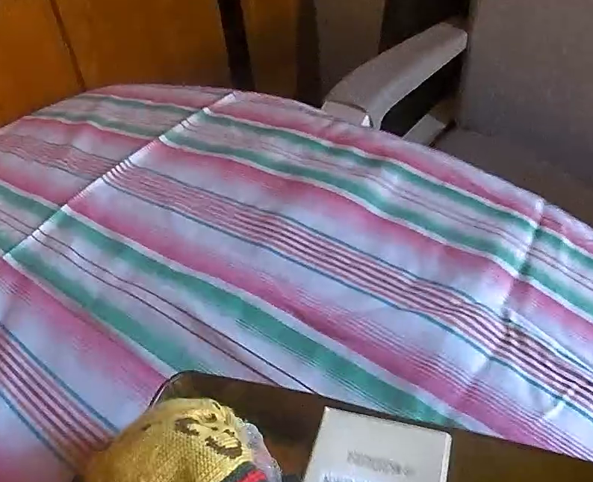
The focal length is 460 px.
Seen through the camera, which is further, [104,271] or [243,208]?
[243,208]

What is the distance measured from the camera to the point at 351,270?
280 millimetres

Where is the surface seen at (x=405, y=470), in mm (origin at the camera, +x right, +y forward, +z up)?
(41, 140, -74)

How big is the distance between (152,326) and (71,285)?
75 mm

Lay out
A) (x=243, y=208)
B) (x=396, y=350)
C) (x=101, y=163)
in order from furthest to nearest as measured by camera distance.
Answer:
(x=101, y=163) > (x=243, y=208) > (x=396, y=350)

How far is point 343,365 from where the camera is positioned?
230 millimetres

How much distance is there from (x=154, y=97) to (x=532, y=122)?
25.31 inches

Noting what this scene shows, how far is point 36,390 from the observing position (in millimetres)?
215

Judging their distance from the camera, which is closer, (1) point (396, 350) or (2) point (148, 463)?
(2) point (148, 463)

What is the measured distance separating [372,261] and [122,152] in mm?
255

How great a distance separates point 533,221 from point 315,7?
1.09 m

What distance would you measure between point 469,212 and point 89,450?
0.29 m

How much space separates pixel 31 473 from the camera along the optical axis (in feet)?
0.58

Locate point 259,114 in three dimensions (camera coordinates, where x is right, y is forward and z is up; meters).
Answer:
(-0.031, 0.440, 0.125)

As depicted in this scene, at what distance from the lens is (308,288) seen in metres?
0.27

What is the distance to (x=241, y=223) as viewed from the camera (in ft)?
1.04

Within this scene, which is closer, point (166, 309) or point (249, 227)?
point (166, 309)

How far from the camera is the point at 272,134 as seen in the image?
409 mm

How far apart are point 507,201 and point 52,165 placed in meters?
0.40

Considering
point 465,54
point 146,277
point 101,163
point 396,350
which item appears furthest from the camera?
point 465,54

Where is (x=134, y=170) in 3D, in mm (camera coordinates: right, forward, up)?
(-134, 376, 65)

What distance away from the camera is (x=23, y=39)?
1.877 ft

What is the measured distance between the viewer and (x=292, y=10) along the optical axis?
1.10 meters
